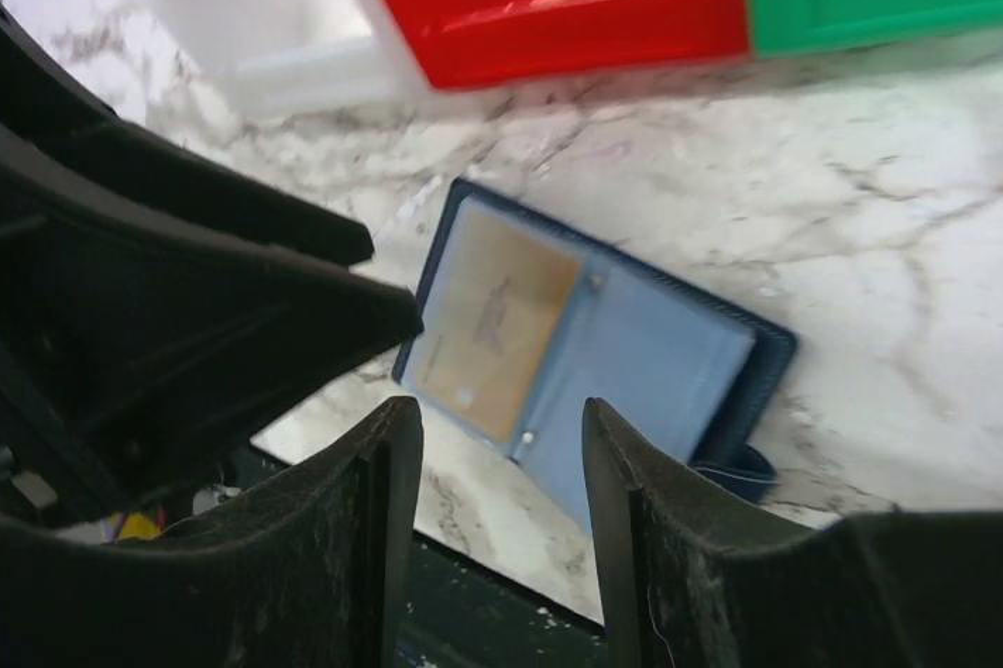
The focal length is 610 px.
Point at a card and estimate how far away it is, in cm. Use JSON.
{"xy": [498, 323], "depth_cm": 25.7}
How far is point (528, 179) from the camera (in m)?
0.257
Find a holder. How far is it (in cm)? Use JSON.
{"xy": [652, 372], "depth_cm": 22.1}
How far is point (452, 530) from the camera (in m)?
0.294
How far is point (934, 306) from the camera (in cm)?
18.9
